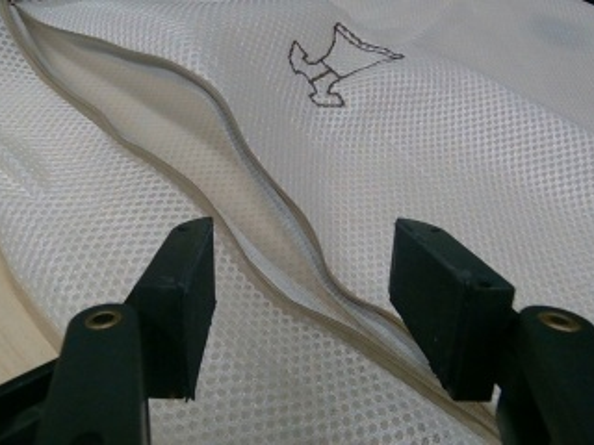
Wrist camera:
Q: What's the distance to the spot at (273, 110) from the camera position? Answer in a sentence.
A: The distance between the lens and the spot at (273, 110) is 0.203 m.
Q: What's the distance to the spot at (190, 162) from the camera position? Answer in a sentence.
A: The distance between the lens and the spot at (190, 162) is 0.197 m.
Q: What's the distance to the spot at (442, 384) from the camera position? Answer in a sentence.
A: The distance between the lens and the spot at (442, 384) is 0.080 m.
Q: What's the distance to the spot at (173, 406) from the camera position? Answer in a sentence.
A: The distance between the lens and the spot at (173, 406) is 0.131 m.
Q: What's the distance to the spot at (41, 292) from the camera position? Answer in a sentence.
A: The distance between the lens and the spot at (41, 292) is 0.145 m.
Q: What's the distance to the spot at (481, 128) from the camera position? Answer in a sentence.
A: The distance between the lens and the spot at (481, 128) is 0.232 m.
